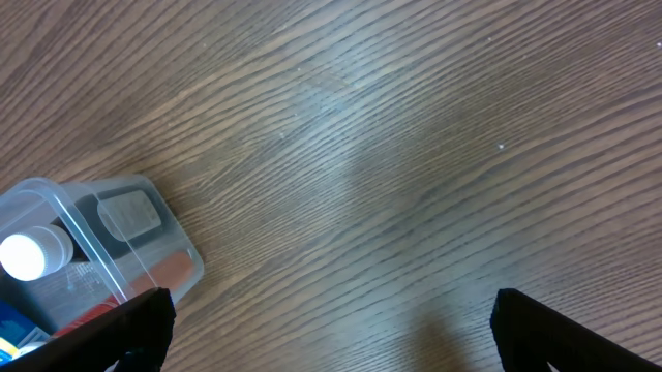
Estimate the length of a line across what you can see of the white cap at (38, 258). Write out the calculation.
Actual size: about 2.9 cm
Opposite edges: (27, 229), (45, 275)
Size in pixels = sqrt((45 - 27)^2 + (275 - 229)^2) = 49 px
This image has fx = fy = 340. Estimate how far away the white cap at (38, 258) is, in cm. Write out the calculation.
Depth = focal length * actual size / size in pixels = 340 * 2.9 / 49 = 20.1 cm
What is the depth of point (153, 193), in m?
0.299
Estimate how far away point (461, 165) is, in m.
0.259
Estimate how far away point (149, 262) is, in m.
0.250
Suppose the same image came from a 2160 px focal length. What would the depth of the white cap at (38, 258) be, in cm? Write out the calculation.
Depth = focal length * actual size / size in pixels = 2160 * 2.9 / 49 = 127.8 cm
